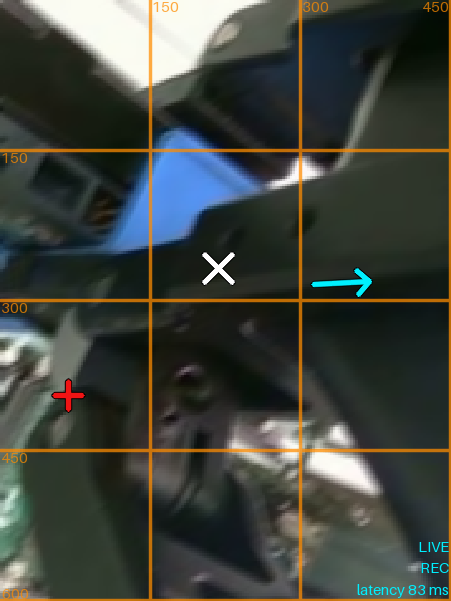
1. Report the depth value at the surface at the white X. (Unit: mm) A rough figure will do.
95 mm
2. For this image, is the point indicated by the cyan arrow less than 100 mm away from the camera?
Yep
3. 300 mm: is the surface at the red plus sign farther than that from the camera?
Nope
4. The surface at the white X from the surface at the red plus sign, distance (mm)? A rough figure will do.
37 mm
